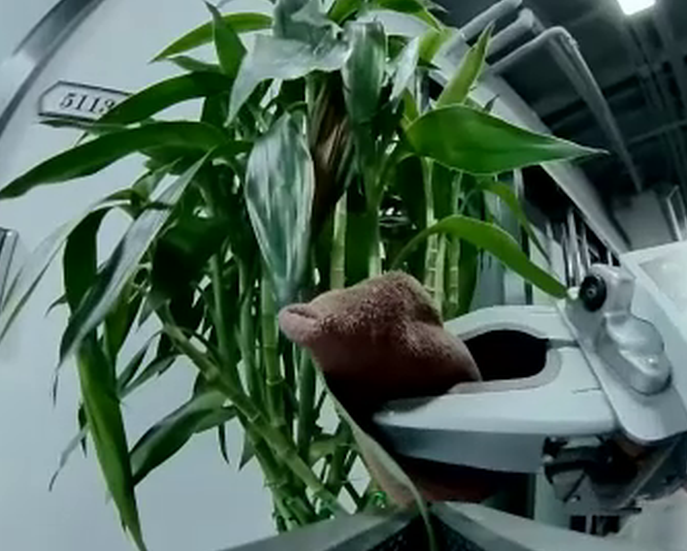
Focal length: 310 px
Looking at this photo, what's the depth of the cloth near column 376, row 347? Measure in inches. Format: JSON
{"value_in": 4.3}
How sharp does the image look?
The image looks somewhat soft and grainy, with fine details a little smeared.
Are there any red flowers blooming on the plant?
No, no flowers can be seen on the plant.
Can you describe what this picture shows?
A pale robotic gripper holds a brownish-pink cloth against a leafy green plant with bamboo-like stalks, with a white wall and a numbered sign behind it.
